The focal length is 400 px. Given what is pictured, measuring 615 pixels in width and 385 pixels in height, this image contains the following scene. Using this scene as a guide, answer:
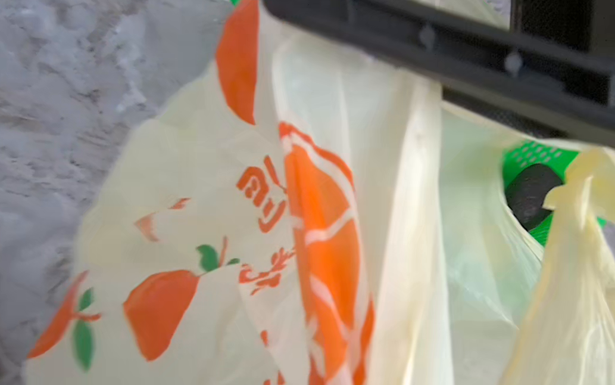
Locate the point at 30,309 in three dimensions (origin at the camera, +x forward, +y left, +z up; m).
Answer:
(0.292, 0.168, -0.071)

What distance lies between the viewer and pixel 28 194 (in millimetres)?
329

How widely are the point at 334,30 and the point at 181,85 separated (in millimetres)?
353

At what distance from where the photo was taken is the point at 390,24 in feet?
0.245

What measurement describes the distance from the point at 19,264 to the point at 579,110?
338 mm

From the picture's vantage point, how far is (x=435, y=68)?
0.230 ft

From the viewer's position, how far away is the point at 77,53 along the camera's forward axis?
398 millimetres

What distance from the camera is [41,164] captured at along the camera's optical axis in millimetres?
343

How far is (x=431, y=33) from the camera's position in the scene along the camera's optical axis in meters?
0.071

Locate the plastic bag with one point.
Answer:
[181,246]

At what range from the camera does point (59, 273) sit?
30.6 cm

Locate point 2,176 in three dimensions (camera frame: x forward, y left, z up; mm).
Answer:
(333, 201, 7)

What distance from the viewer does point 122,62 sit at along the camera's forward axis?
40.4 centimetres

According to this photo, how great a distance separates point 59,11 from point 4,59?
6.4cm
